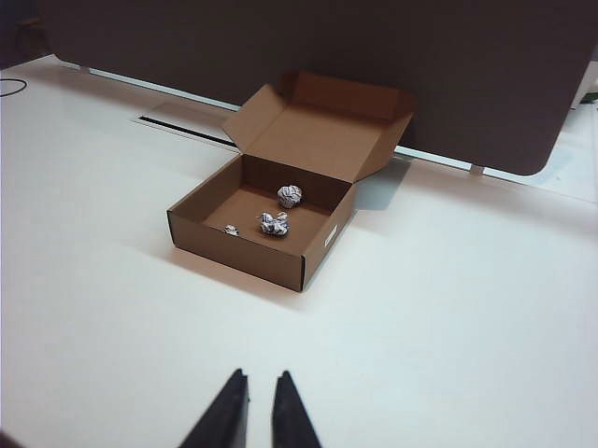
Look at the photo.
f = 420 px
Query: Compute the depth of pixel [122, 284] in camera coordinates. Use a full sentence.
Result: Along the camera's viewing axis, pixel [122, 284] is 55cm out.
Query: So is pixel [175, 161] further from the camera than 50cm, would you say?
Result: Yep
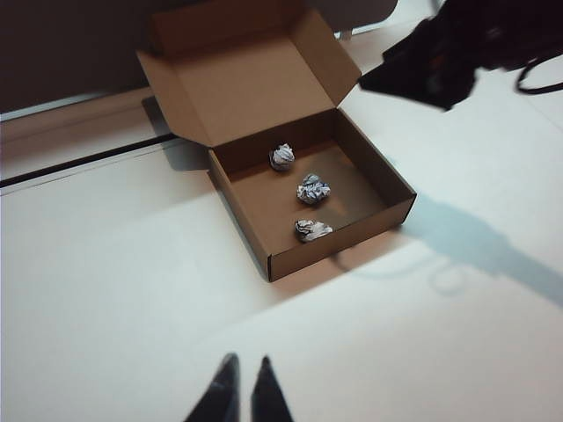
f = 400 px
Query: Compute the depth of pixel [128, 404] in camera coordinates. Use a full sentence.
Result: Along the camera's viewing axis, pixel [128, 404] is 41cm out.
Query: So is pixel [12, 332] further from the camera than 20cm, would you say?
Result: Yep
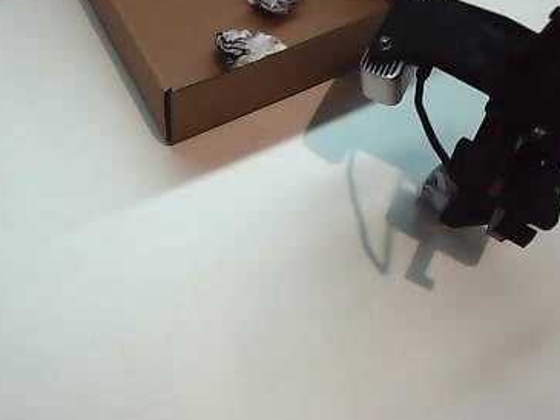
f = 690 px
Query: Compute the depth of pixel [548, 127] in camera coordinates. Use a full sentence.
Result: Along the camera's viewing axis, pixel [548, 127] is 35cm out.
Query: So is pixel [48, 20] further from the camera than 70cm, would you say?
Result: Nope
